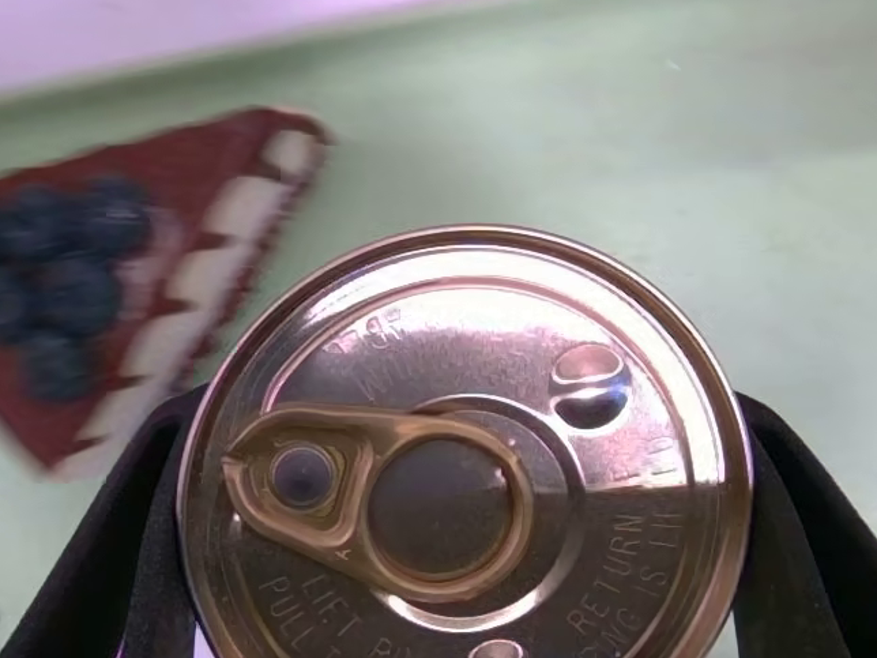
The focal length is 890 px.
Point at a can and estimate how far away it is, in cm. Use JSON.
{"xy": [467, 493], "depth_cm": 9.6}
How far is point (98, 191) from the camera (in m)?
0.171
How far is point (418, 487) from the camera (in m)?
0.096
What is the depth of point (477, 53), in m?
0.198
